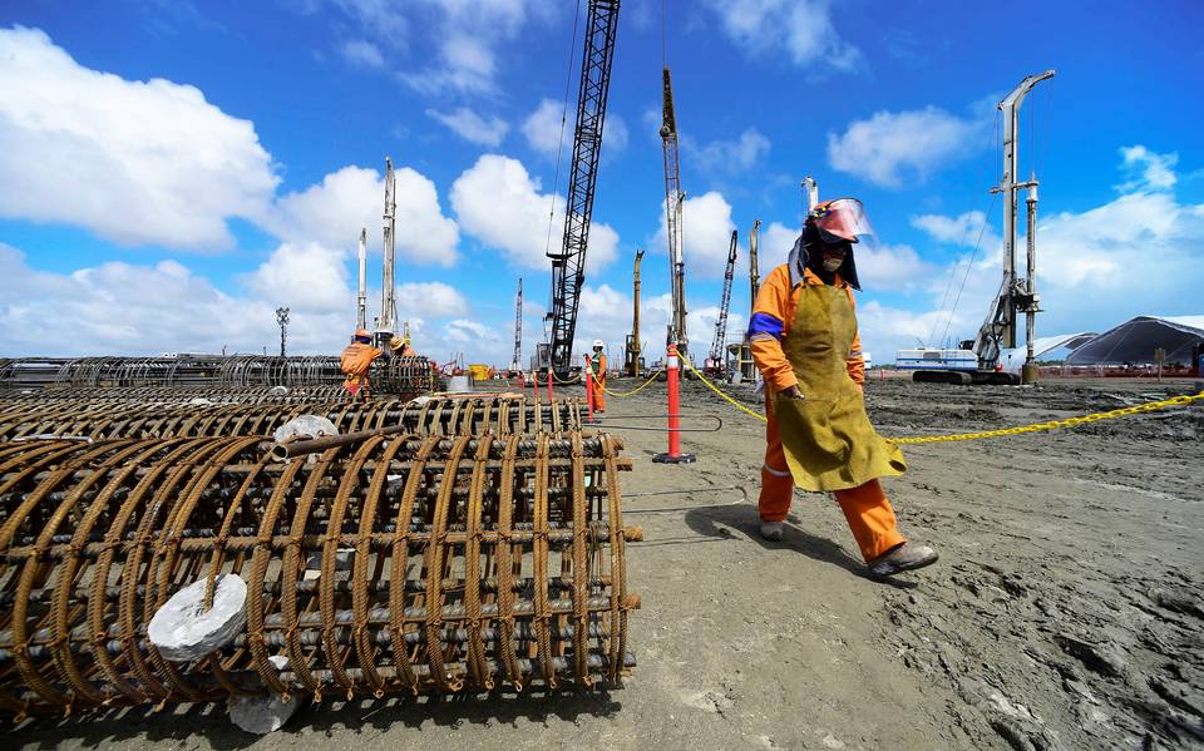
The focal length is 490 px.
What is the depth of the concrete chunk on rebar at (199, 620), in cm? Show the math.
Edge pixels: (150, 643), (246, 584)
True size ≈ 36.0 cm
Size in the image = √((246 - 150)² + (643 - 584)²) = 113 px
Distance = focal length · true size / size in the image = 490 · 36.0 / 113 = 156.1 cm
